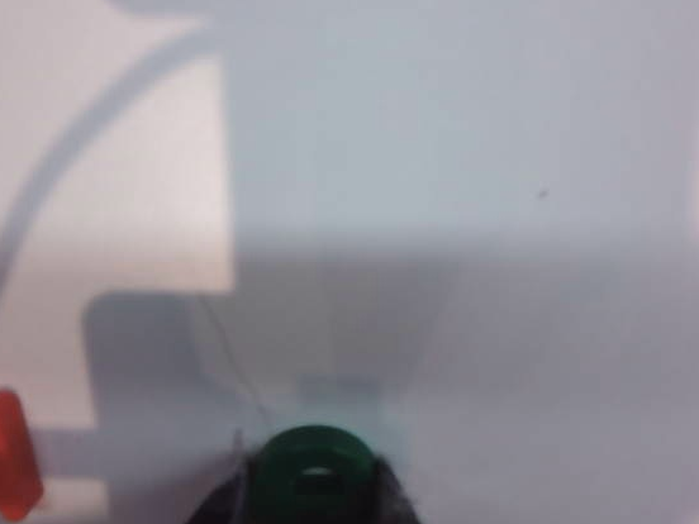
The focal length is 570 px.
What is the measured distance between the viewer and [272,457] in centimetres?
9.7

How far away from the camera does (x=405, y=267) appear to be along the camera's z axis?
0.296 ft

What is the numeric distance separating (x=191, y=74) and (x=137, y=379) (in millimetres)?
51

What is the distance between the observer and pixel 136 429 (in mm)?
102

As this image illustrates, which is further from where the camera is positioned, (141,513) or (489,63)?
(141,513)

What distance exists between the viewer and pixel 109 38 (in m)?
0.081

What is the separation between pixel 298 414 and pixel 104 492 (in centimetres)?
3.9

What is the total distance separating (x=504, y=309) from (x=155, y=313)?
5.6 cm

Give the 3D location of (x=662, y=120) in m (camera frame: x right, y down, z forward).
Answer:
(0.045, -0.020, 0.081)

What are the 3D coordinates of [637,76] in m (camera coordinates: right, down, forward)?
(0.040, -0.026, 0.079)

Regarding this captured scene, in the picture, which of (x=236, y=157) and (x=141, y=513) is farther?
(x=141, y=513)

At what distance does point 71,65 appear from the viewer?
0.270 feet

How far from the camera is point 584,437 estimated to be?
0.099m

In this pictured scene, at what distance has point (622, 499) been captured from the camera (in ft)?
0.338

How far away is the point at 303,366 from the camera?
9.7 centimetres

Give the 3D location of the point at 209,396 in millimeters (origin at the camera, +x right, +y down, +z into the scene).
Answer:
(-24, 23, 100)

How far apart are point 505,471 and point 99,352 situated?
0.073 m

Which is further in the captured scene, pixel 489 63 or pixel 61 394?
pixel 61 394

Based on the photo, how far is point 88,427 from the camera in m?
0.102

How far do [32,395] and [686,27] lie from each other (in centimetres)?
11.7

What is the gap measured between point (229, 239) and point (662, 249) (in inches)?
2.63
